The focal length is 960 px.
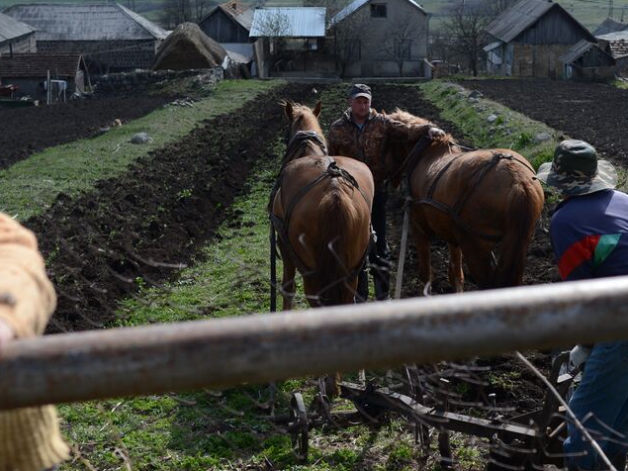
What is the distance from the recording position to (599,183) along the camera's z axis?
17.8 ft

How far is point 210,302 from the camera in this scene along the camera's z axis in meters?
10.1

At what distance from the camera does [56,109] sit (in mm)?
39167

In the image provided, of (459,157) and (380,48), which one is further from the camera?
(380,48)

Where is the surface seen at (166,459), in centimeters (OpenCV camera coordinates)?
(-95, 146, 637)

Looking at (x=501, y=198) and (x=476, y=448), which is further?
(x=501, y=198)

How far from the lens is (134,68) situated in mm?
65386

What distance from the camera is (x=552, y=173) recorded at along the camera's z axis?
5.74 metres

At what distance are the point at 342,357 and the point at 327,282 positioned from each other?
5.85m

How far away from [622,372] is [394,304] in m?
3.93

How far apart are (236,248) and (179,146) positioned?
8616 mm

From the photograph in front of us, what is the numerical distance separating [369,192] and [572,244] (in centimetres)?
320

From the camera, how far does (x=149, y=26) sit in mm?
68274

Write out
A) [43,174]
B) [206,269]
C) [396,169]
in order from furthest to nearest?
1. [43,174]
2. [206,269]
3. [396,169]

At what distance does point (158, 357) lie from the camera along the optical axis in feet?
5.20

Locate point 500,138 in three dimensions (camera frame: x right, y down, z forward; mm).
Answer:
(4139, -2168, 20984)

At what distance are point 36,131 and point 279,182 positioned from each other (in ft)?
75.3

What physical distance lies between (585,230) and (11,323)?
162 inches

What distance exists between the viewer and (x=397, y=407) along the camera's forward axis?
246 inches

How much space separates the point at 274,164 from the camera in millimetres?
20198

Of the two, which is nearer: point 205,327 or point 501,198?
point 205,327

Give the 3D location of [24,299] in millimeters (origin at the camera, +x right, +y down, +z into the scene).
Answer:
(-493, 111, 1730)

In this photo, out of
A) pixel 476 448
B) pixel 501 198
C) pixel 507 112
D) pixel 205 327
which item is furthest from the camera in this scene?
pixel 507 112
